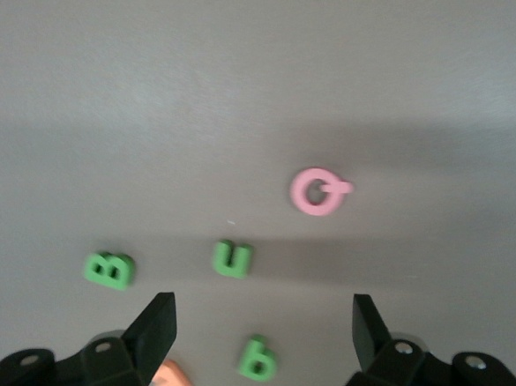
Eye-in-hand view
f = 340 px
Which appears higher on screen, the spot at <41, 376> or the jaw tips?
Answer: The jaw tips
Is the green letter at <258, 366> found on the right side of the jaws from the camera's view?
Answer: No
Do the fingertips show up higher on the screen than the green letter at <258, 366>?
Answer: Yes
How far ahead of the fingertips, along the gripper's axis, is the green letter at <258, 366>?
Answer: 92 millimetres
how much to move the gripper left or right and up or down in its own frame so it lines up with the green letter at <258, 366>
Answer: 11 millimetres left; 85 millimetres down
